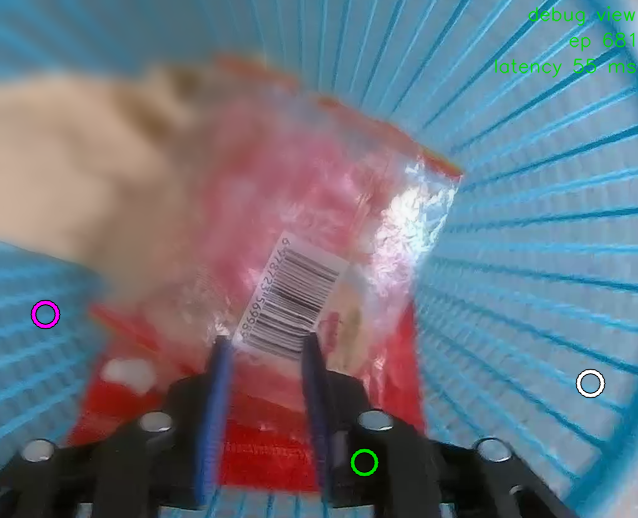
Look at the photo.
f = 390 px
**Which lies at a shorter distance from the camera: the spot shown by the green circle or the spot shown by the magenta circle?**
The spot shown by the green circle.

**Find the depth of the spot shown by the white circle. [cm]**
10.7 centimeters.

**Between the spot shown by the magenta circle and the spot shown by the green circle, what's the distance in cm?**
11.8 centimeters.

